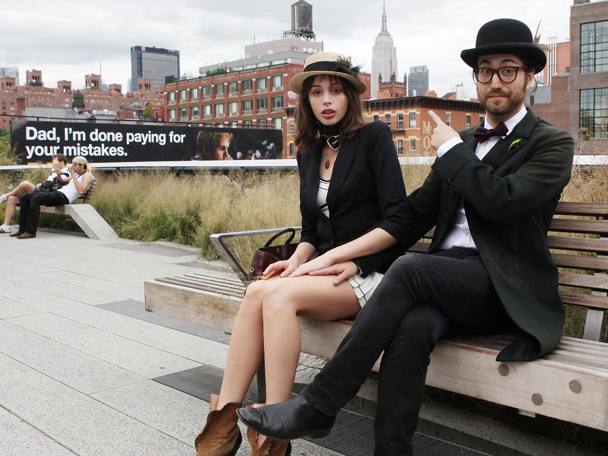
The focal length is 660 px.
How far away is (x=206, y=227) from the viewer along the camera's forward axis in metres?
8.49

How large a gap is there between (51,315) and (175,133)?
2271 centimetres

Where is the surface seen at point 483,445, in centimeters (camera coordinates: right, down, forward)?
(78, 95, 286)

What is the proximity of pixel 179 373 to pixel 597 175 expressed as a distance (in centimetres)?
307

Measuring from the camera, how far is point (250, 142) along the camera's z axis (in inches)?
1465

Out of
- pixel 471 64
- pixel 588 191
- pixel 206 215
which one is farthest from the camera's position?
pixel 206 215

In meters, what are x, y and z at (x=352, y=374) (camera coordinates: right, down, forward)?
(0.17, 0.51, 2.28)

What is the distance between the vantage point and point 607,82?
53.4 metres

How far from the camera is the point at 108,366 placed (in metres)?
4.03

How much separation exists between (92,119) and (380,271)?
86.5 ft

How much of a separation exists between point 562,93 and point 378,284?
7463cm

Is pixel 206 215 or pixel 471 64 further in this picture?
pixel 206 215

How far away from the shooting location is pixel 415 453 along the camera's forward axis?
2.78 m

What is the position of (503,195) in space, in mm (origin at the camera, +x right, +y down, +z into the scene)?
(722, -119, 2370)

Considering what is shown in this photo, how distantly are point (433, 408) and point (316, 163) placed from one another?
4.36 feet

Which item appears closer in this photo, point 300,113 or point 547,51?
point 547,51

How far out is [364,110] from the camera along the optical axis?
320 centimetres

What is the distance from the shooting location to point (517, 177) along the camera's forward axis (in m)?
2.43

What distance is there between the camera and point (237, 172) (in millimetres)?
13394

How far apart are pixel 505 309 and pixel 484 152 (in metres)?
0.77

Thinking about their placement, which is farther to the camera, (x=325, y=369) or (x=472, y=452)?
(x=472, y=452)

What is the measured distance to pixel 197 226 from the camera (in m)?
9.11

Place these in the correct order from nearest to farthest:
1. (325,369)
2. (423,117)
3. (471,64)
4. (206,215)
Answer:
1. (325,369)
2. (471,64)
3. (206,215)
4. (423,117)
